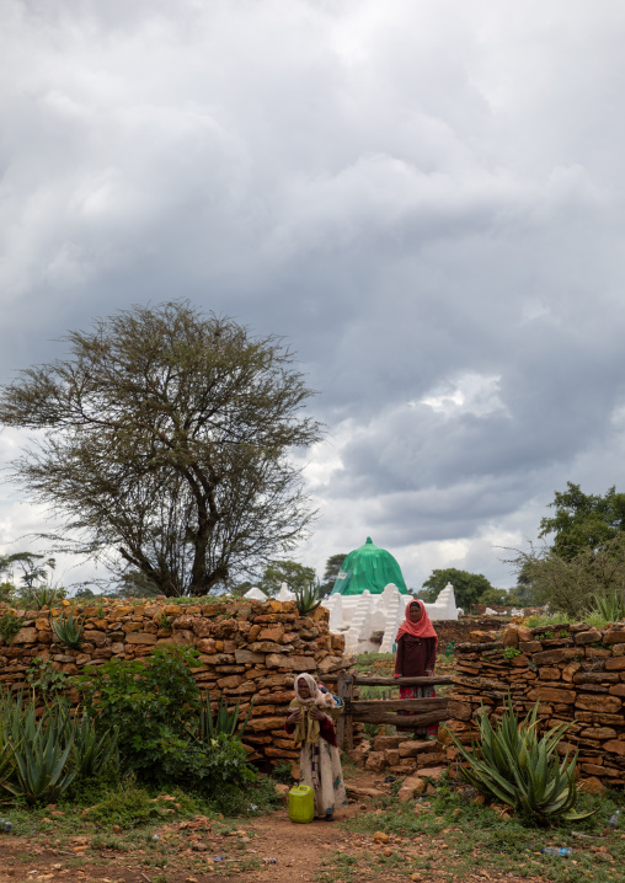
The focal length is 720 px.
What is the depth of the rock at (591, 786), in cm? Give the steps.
Opposite edges: (576, 785), (606, 787)
Real span ≈ 28.6 cm
Span in pixels = √((606 − 576)² + (787 − 785)²) = 30 px
Depth = focal length × real span ÷ span in pixels = 720 × 28.6 ÷ 30 = 686.4 cm
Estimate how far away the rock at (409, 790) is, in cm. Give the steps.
Opposite edges: (398, 789), (425, 789)
Real span ≈ 27.2 cm
Span in pixels = 425 − 398 = 27 px
Depth = focal length × real span ÷ span in pixels = 720 × 27.2 ÷ 27 = 725.3 cm
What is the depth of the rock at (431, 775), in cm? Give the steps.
Opposite edges: (415, 775), (447, 771)
Real span ≈ 35.9 cm
Span in pixels = √((447 − 415)² + (775 − 771)²) = 32 px
Depth = focal length × real span ÷ span in pixels = 720 × 35.9 ÷ 32 = 807.8 cm
